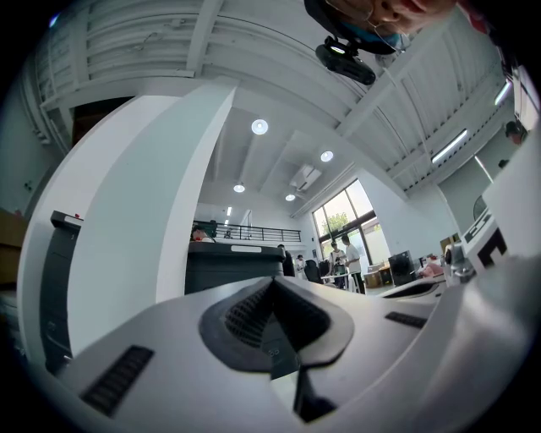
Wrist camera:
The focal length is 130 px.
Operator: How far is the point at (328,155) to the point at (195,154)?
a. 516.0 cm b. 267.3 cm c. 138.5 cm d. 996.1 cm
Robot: a. 516.0 cm
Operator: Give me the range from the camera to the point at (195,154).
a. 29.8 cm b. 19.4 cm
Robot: a. 29.8 cm
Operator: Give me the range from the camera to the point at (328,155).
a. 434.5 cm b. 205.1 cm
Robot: a. 434.5 cm
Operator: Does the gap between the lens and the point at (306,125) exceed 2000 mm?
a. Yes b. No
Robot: b. No
